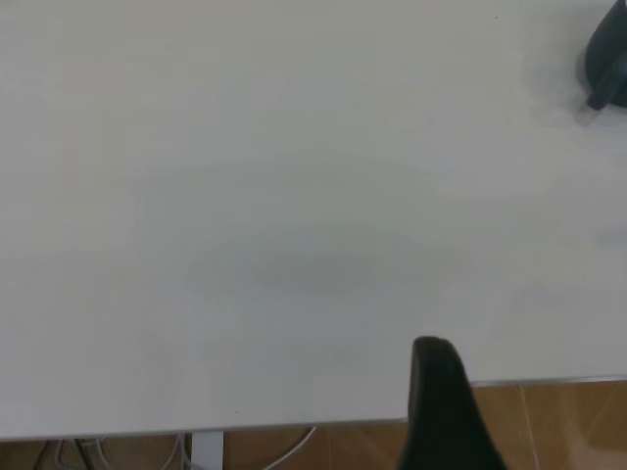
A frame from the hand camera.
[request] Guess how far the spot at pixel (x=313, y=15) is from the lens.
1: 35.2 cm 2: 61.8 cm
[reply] 2: 61.8 cm
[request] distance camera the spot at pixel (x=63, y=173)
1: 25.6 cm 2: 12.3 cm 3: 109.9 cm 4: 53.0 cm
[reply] 4: 53.0 cm
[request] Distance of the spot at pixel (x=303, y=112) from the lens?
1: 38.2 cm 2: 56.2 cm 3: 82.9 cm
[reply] 2: 56.2 cm
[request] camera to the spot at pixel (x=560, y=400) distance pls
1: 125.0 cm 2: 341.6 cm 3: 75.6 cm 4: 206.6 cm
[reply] 1: 125.0 cm
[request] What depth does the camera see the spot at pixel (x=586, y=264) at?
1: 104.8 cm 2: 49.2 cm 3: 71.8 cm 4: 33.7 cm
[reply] 2: 49.2 cm
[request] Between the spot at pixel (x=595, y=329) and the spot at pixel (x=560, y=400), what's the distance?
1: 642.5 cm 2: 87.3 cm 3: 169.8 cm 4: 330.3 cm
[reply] 2: 87.3 cm
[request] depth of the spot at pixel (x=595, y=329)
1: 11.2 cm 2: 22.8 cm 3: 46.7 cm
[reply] 3: 46.7 cm
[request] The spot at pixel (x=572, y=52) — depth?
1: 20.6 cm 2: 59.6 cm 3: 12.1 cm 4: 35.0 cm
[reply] 2: 59.6 cm
